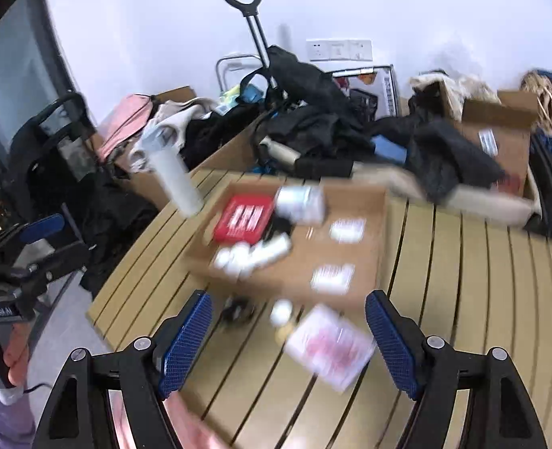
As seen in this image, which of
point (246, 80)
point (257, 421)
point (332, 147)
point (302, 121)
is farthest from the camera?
point (246, 80)

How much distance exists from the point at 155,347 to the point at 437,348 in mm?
99

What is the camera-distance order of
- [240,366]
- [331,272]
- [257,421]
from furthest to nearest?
1. [331,272]
2. [240,366]
3. [257,421]

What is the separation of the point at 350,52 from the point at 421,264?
800 mm

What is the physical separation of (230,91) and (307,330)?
87.0 cm

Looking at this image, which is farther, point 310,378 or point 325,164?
point 325,164

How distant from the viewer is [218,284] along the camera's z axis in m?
0.40

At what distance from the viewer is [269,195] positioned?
487 mm

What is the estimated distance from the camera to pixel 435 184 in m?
0.41

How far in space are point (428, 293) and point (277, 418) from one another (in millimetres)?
286

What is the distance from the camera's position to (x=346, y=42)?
70.3 cm

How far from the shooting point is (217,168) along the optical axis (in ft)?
2.52

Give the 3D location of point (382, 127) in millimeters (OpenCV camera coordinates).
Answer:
(320, -296, 655)

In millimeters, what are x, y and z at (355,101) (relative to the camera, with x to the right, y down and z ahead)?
(278, -442, 770)

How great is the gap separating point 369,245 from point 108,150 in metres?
1.40

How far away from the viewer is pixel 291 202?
43.0 centimetres

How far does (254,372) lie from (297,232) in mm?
256

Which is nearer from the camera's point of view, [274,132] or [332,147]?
[332,147]

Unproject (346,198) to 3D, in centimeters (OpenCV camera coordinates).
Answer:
(12.8, -4.8, 43.3)

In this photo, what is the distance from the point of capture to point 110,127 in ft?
3.84

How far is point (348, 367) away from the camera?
0.27 metres

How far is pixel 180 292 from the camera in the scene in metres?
0.43

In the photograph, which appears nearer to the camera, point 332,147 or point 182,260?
point 182,260
